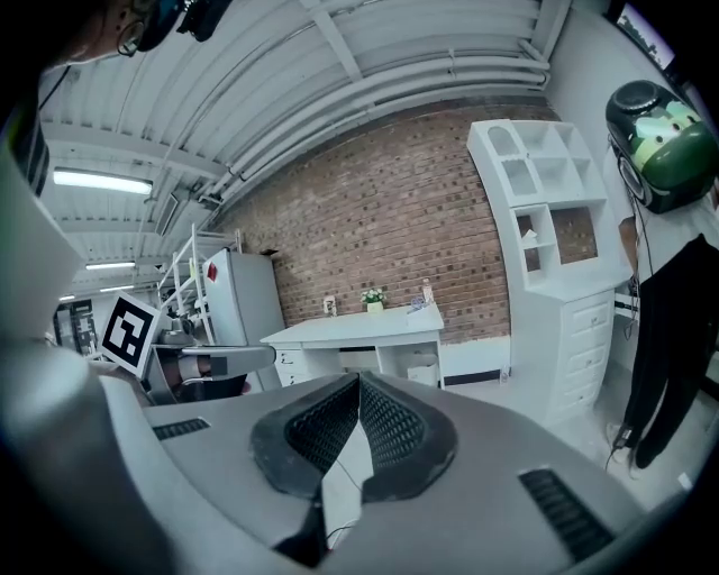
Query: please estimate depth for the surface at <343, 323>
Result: 1.16 metres
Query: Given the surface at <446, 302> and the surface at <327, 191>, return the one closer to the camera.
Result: the surface at <446, 302>
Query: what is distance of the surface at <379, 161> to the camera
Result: 1.27 metres
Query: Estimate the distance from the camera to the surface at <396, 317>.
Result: 1.04 metres
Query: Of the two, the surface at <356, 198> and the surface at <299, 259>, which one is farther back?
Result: the surface at <299, 259>
